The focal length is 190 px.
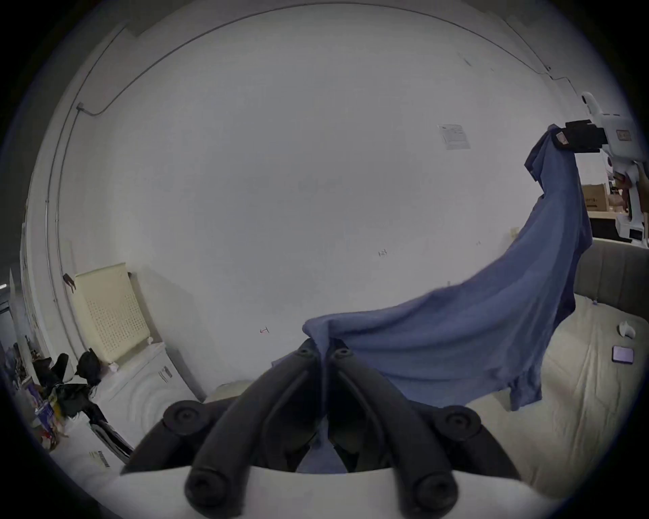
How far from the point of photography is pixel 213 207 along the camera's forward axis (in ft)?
2.58

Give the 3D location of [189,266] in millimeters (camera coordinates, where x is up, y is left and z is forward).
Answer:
(-33, 680, 813)

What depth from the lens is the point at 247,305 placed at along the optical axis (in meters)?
0.85

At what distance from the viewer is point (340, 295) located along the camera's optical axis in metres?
0.86

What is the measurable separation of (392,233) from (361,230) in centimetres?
14.7

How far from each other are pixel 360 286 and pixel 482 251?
0.77 meters

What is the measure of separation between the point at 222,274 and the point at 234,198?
358 millimetres

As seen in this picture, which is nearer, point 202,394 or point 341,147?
point 341,147

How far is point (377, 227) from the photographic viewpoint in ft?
2.72

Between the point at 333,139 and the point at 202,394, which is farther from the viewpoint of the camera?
the point at 202,394

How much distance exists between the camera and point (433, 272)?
0.86m

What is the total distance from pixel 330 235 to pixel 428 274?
52.2 centimetres

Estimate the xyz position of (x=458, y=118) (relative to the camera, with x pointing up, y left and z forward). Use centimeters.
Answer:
(86.5, -81.1, 76.2)

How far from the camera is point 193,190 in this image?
0.77 metres

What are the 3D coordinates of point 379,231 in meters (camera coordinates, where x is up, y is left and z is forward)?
(0.127, -0.244, 0.831)

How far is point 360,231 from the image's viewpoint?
2.714ft

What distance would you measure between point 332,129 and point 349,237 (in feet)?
1.71

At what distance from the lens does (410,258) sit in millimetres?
851

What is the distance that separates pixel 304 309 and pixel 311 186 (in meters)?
0.56

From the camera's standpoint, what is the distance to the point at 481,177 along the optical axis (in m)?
0.81
